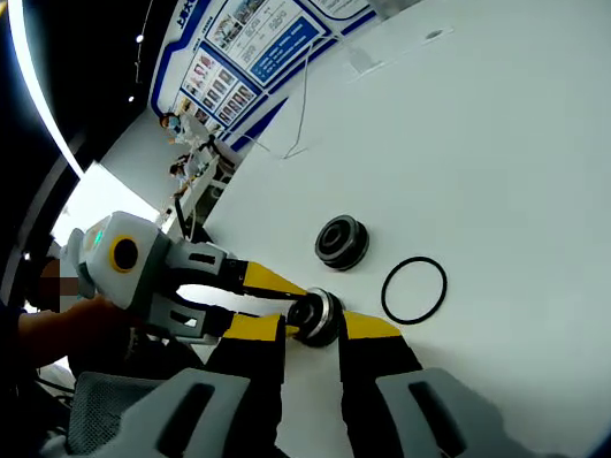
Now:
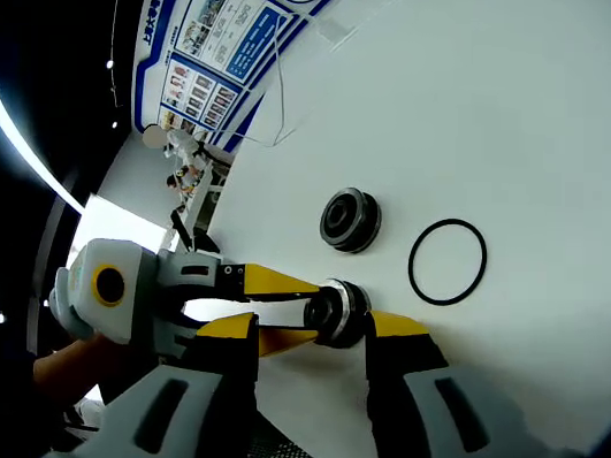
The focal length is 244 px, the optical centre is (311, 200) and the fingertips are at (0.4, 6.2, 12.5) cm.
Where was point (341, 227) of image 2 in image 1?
[333, 247]
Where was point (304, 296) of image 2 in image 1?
[292, 297]
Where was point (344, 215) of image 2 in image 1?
[338, 238]
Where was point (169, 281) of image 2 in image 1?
[176, 263]
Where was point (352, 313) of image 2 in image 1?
[329, 319]
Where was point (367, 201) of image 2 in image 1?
[359, 230]
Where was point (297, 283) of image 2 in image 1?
[290, 286]
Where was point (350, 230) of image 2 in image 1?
[340, 251]
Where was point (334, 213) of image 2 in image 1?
[329, 234]
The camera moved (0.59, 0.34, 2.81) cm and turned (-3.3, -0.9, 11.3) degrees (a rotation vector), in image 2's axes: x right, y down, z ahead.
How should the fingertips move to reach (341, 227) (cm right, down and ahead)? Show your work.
Same point in image 1: (333, 247)
Lens distortion: small
With the camera's turn undone = (333, 247) rotated by (3.3, 0.9, -11.3) degrees = (344, 227)
Parallax in x = 344 − 341 = 3 px, too small to triangulate
Depth by eye ≈ 14.9 cm
Right of the camera = (x − centre x) × depth / focal length = (341 − 311) × 14.9 / 244 = 1.8 cm
Down from the camera = (y − centre y) × depth / focal length = (227 − 200) × 14.9 / 244 = 1.6 cm
From the fingertips = (right, down, depth) − fingertips = (1.8, 1.6, 14.9) − (0.4, 6.2, 12.5) = (1.4, -4.6, 2.4) cm
Between the fingers? no
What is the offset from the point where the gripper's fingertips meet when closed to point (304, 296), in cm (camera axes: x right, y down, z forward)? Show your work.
Same point in image 1: (292, 297)
Lens distortion: too large to triangulate
Depth by eye ≈ 13.6 cm
Right of the camera ≈ -0.4 cm
Down from the camera ≈ 5.7 cm
From the fingertips = (right, down, depth) − fingertips = (-0.4, 5.7, 13.6) − (0.4, 6.2, 12.5) = (-0.8, -0.5, 1.1) cm
Between the fingers? maybe
